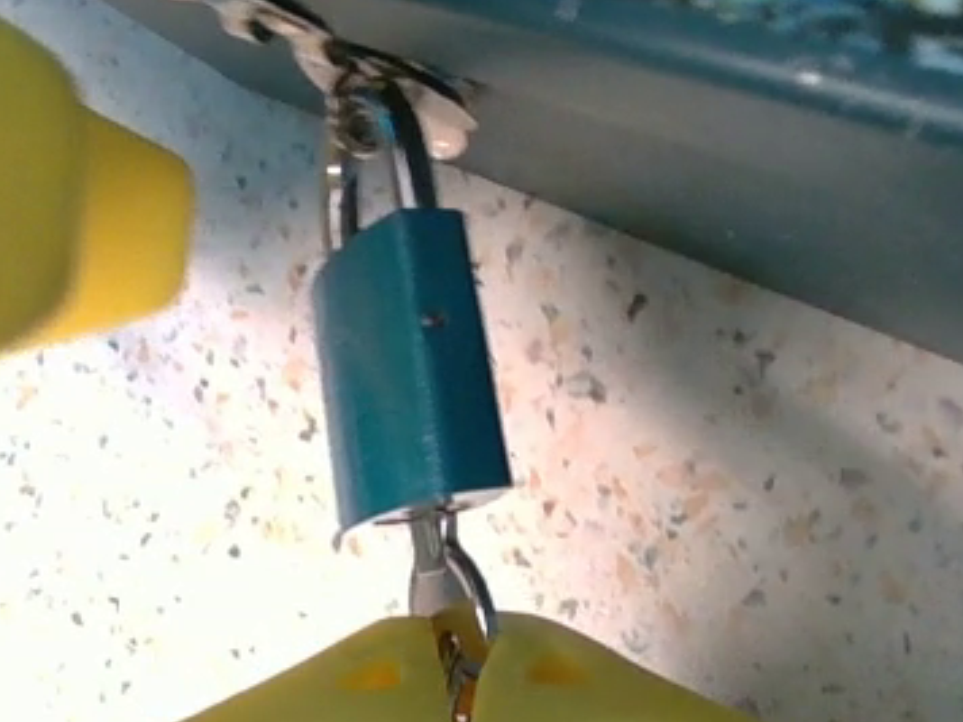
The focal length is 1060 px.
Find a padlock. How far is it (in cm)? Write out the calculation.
Location: (404, 355)
Edges: (353, 84), (427, 510)
Apparent size = √((427 - 353)² + (510 - 84)²) = 432 px
Actual size ≈ 3.8 cm
Depth = focal length × actual size / apparent size = 1060 × 3.8 / 432 = 9.3 cm
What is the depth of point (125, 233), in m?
0.092
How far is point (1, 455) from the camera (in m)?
0.193
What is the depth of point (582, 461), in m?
0.131
